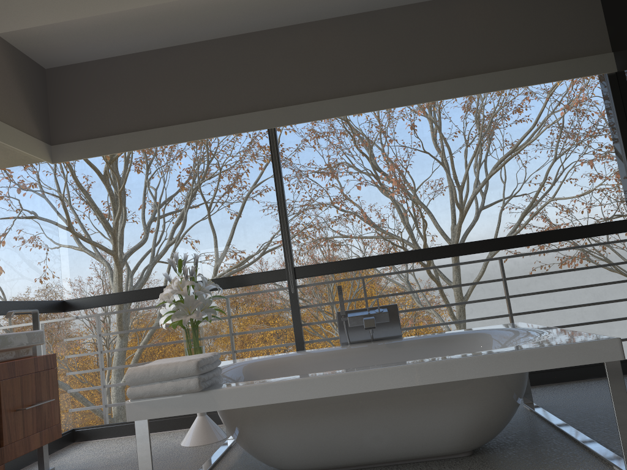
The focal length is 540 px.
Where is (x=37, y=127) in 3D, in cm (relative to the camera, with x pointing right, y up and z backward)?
(-216, 80, -425)

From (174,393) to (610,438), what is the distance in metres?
1.96

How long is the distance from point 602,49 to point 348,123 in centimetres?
1307

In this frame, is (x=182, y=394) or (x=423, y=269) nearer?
(x=182, y=394)

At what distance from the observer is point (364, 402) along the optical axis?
7.63 ft

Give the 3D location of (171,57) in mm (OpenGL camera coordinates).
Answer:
(-1155, 1394, -4405)

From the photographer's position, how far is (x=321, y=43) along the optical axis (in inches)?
169

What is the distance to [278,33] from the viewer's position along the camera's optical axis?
4343mm

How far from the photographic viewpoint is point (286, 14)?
4.18 metres

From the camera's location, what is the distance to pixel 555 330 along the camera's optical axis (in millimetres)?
2595

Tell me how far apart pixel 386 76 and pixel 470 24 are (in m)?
0.76

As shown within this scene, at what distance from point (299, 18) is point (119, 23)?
53.3 inches

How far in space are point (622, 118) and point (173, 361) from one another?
364 centimetres

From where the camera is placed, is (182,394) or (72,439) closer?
(182,394)

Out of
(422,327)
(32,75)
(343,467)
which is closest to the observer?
(343,467)

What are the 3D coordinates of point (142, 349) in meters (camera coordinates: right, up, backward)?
(-5.09, -3.57, -16.19)

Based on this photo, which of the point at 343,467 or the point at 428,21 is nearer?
the point at 343,467

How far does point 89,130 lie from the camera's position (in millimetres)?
4392

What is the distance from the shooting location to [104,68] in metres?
4.45

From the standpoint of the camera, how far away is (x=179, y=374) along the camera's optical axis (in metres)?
2.17

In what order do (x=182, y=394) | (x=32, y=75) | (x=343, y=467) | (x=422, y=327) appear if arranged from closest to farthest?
(x=182, y=394)
(x=343, y=467)
(x=32, y=75)
(x=422, y=327)

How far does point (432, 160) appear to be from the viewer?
6051 millimetres

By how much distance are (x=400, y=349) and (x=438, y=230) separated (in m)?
15.0
